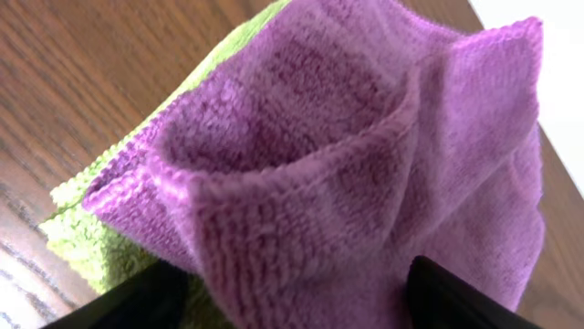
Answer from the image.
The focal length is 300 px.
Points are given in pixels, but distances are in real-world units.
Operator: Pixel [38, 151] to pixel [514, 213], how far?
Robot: 0.195 metres
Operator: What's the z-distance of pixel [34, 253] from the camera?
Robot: 0.102 metres
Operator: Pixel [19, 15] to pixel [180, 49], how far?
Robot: 0.054 metres
